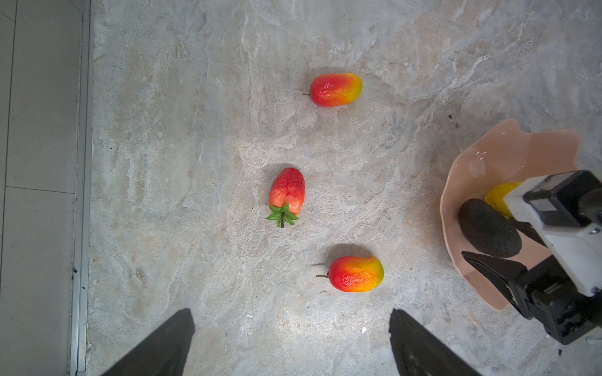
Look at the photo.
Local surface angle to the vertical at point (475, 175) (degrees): 79
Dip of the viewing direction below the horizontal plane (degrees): 82
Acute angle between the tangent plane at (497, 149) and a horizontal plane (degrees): 30
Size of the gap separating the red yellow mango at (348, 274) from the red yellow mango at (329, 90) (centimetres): 21.2
